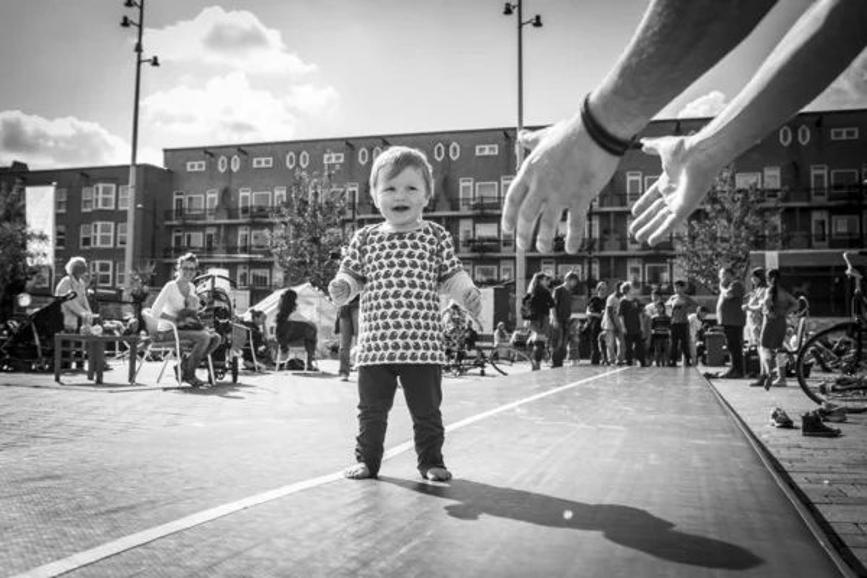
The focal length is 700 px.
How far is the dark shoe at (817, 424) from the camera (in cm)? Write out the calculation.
Edge pixels: (801, 430), (841, 432)
Actual span parallel to the image plane ~ 27.0 cm
Span in pixels = sqrt((841 - 801)**2 + (432 - 430)**2) = 40 px
Depth = focal length * actual span / span in pixels = 700 * 27.0 / 40 = 472.5 cm
